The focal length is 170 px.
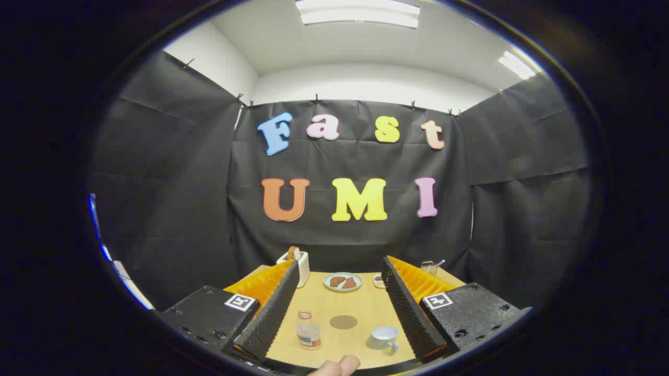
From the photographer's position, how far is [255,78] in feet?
4.261

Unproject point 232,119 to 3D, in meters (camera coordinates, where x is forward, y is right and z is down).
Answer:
(1.070, -0.872, -0.700)

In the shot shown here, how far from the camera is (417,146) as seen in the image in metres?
1.147

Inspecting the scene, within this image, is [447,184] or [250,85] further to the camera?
[250,85]

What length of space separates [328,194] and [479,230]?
117.8 cm

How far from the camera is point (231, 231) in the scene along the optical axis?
1040mm

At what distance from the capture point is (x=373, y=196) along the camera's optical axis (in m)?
1.093

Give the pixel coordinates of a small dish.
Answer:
[378, 280]

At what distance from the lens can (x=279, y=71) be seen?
138.6 centimetres

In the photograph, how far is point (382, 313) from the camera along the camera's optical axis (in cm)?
49.8

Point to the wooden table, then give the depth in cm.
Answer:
[334, 303], 59.4 cm

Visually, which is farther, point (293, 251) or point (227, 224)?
point (227, 224)

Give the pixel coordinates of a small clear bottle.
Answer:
(308, 330)

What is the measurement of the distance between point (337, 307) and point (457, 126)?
1.763 m

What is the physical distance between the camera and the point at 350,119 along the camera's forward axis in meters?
1.186

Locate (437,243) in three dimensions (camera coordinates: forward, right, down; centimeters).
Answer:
(103.9, 70.1, 40.3)

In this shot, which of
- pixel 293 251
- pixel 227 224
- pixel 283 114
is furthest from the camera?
pixel 283 114

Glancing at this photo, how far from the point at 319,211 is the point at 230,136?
38.37 inches

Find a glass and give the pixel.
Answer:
(430, 267)

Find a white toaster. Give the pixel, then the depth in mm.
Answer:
(304, 268), 804 mm

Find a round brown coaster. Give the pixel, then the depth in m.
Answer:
[343,321], 0.455 m

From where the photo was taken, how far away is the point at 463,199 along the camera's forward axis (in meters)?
1.077

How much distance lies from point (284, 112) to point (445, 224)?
1.602m
